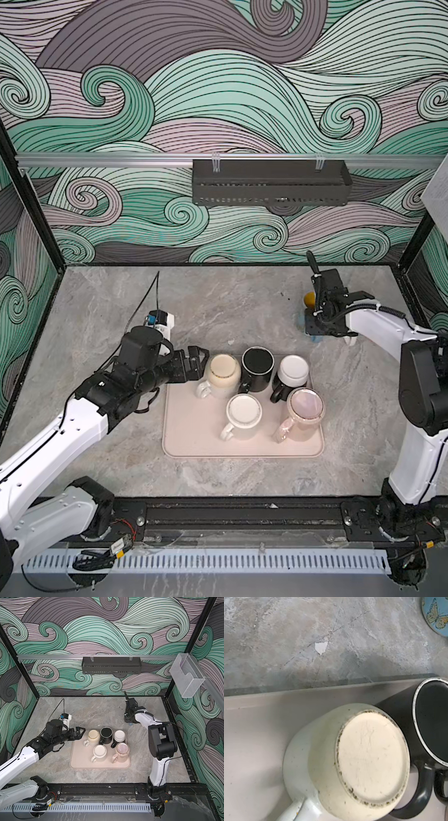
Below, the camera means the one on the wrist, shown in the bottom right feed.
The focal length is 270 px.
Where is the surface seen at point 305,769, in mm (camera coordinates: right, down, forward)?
(-23, 42, 220)

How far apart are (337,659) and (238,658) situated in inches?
4.54

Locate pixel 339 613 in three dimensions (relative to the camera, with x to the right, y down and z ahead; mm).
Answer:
(4, -121, 354)

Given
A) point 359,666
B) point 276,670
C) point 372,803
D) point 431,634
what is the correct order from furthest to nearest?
1. point 431,634
2. point 359,666
3. point 276,670
4. point 372,803

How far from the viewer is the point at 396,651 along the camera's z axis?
1.260 feet

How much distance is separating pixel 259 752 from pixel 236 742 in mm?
23

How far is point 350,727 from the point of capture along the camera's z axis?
209mm

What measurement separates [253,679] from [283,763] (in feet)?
0.281

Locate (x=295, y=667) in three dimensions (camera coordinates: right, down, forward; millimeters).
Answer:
(-45, -45, 308)

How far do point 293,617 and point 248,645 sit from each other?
0.067 m

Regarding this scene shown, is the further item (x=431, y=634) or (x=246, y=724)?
(x=431, y=634)

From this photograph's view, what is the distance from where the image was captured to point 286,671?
0.302 meters

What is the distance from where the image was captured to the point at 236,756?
10.19 inches

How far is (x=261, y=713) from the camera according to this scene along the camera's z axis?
276 millimetres

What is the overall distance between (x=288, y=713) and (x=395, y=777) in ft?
0.419

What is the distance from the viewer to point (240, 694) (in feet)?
0.904

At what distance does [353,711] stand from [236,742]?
0.117 m

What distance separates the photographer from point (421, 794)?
0.785 feet

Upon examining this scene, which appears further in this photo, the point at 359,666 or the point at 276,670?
the point at 359,666

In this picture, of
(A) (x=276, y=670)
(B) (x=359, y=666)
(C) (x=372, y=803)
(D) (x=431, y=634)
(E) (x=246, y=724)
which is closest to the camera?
(C) (x=372, y=803)

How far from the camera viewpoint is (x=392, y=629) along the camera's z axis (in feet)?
1.281

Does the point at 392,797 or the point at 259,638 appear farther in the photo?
the point at 259,638

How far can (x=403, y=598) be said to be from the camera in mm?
422
